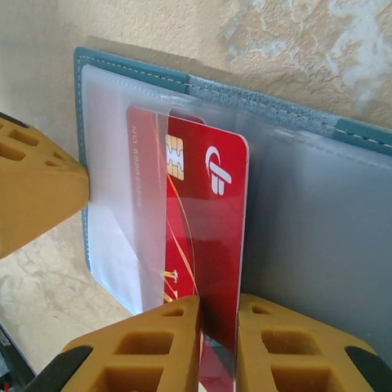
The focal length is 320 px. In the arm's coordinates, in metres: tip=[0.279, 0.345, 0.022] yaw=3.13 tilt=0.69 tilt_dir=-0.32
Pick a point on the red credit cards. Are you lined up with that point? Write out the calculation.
Red credit cards: at (206, 212)
Where the gripper would land if lowered vertically: (219, 309)
Error right in the picture ≈ 0.000 m
Error up in the picture ≈ 0.031 m
Picture right, in the arm's axes = (cos(yaw), sin(yaw)) = (cos(3.13), sin(3.13)) = (-1.000, 0.012)
Picture up, in the arm's axes = (-sin(yaw), cos(yaw)) = (-0.012, -1.000)
Move = error right · picture right + error up · picture up = 0.000 · (-1.000, 0.012) + 0.031 · (-0.012, -1.000) = (0.000, -0.031) m
New position = tip + move = (0.279, 0.345) + (0.000, -0.031) = (0.279, 0.314) m
Distance to move = √(0.000² + (-0.031)²) = 0.031 m
Lined up (within 0.02 m)? 0.031 ≥ 0.02, so no
